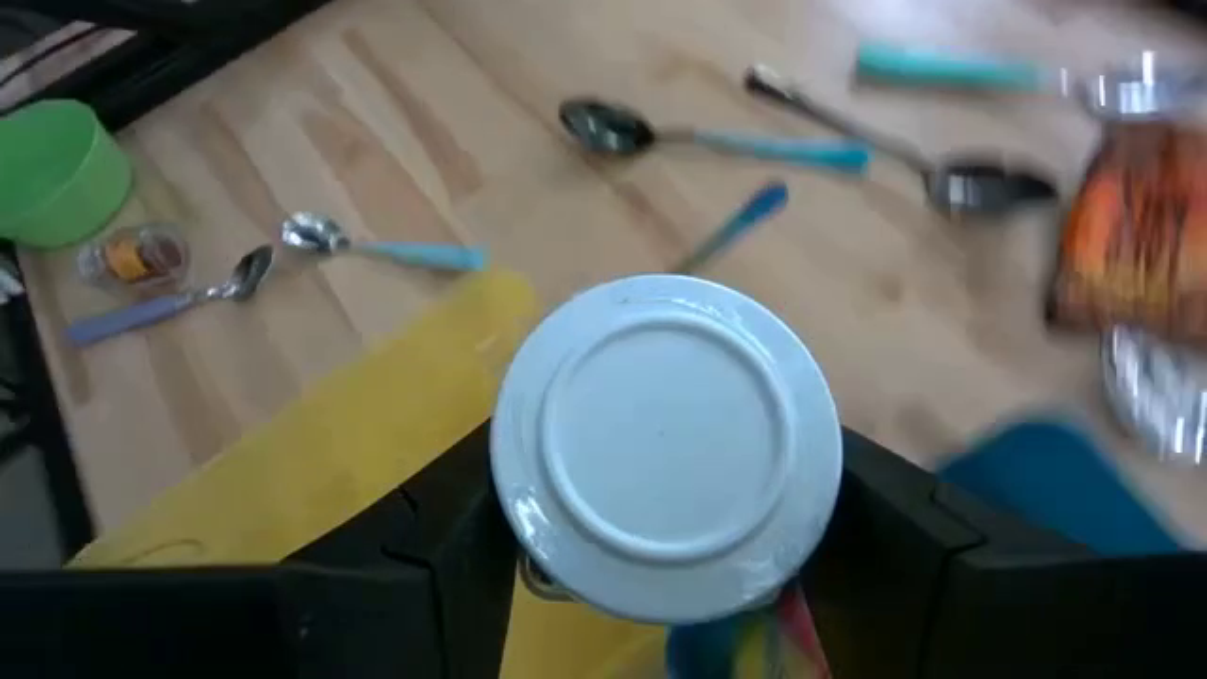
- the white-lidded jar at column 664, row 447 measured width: 0.044 metres
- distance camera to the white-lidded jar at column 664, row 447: 0.076 metres
